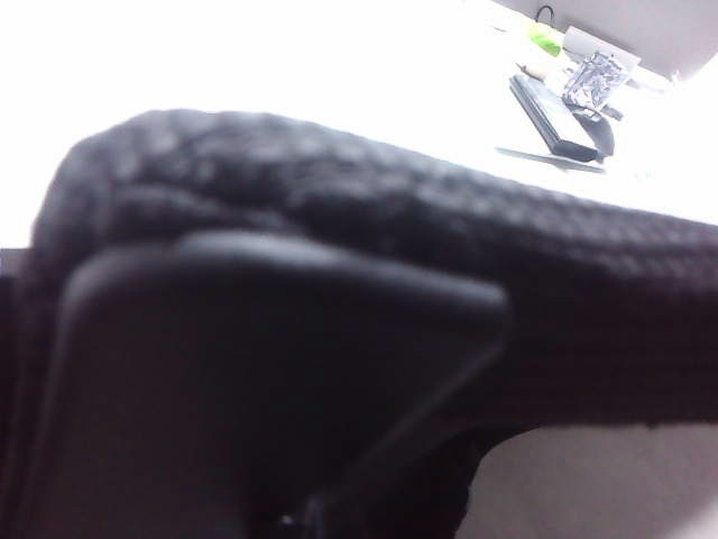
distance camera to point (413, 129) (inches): 23.6
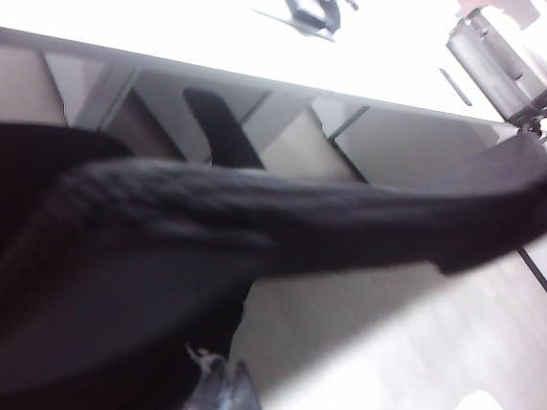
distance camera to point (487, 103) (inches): 68.5
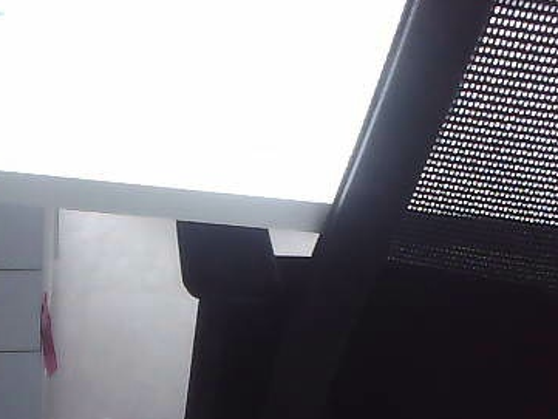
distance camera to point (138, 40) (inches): 26.6
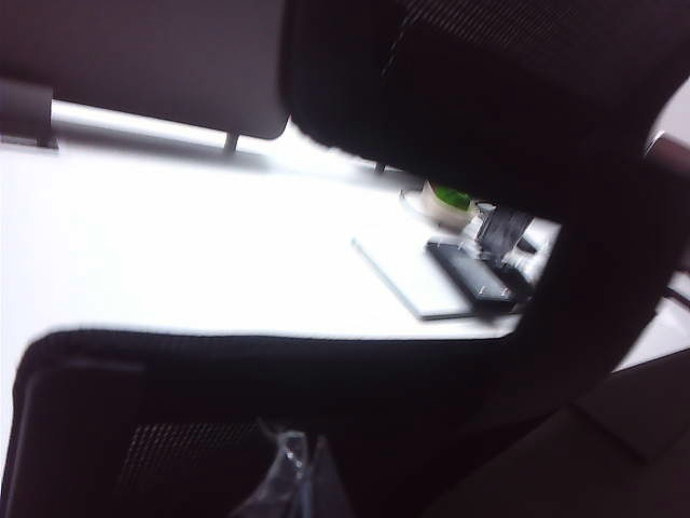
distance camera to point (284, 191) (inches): 36.7
